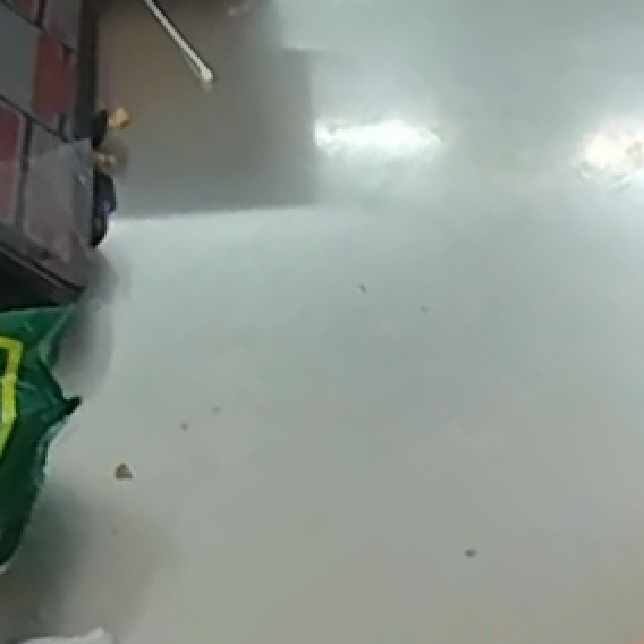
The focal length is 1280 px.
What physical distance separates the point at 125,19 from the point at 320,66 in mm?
91

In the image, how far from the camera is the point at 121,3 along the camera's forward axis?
22.72 inches

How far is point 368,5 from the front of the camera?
0.61 m

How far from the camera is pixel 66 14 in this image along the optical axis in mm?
538

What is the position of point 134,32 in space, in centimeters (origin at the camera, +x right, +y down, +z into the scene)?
(-8.2, -12.7, 55.8)

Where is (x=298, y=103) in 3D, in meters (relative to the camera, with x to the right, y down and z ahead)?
(-0.011, -0.097, 0.570)

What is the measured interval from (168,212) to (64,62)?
0.08 m

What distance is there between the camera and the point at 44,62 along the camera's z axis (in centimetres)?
49.4

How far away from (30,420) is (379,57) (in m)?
0.34

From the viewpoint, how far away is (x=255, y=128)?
1.812 feet

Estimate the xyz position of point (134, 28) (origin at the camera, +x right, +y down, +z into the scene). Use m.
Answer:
(-0.083, -0.130, 0.562)

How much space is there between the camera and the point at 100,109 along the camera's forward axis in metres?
0.50

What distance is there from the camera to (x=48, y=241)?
1.315 feet

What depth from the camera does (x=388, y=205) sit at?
583mm

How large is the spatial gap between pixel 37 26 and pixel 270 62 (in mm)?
113

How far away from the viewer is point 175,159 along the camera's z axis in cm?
51.5
